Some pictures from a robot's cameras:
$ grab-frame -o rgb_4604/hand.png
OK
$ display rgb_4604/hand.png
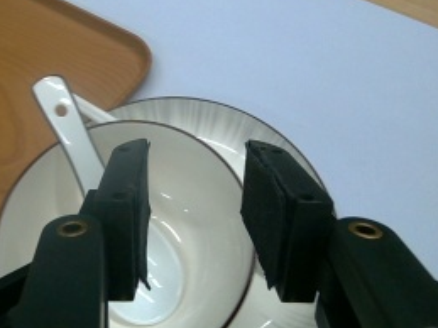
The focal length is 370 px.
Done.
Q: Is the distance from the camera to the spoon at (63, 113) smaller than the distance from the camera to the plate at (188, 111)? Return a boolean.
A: True
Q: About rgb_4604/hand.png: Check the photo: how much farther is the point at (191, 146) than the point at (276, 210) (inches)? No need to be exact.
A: 4 in
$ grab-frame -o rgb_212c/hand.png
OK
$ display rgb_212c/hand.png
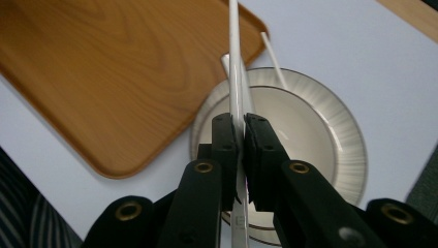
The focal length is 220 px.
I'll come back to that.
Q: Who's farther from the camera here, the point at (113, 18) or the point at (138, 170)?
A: The point at (113, 18)
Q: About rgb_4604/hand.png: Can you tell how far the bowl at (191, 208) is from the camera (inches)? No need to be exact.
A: 8 in
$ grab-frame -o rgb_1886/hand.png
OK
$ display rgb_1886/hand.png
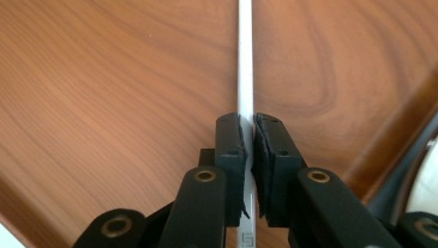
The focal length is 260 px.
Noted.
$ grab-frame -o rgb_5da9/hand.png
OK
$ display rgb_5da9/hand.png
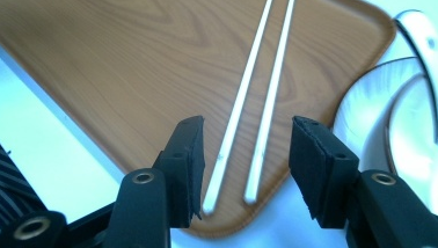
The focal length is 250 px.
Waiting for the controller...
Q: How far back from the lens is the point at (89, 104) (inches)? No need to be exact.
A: 8 in
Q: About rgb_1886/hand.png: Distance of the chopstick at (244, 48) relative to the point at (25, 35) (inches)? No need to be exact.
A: 4 in
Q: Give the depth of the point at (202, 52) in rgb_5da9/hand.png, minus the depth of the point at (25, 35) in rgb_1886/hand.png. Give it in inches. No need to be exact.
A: 4 in
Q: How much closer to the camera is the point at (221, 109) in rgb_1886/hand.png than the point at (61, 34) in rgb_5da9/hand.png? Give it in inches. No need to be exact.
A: 5 in
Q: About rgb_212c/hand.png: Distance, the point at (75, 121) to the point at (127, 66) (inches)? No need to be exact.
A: 3 in
